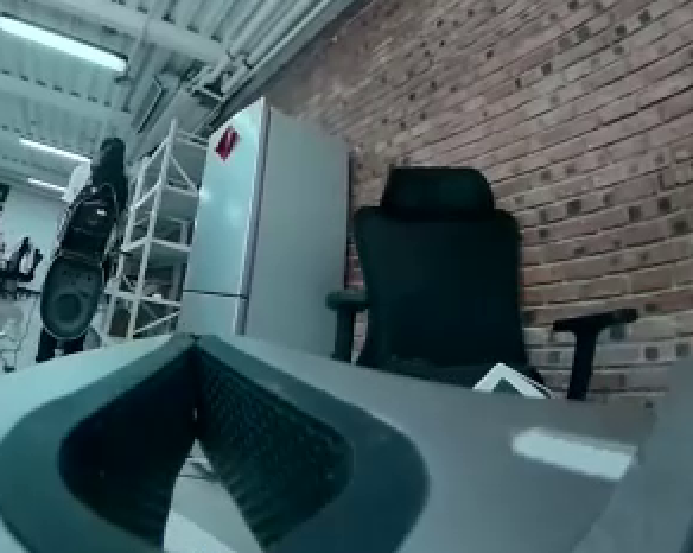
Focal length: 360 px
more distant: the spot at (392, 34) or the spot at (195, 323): The spot at (392, 34)
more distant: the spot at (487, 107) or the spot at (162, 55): The spot at (162, 55)
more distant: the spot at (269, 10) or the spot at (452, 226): The spot at (269, 10)
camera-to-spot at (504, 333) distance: 1.0 m
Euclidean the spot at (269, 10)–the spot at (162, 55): 1.5 m
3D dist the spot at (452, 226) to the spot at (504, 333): 0.3 m
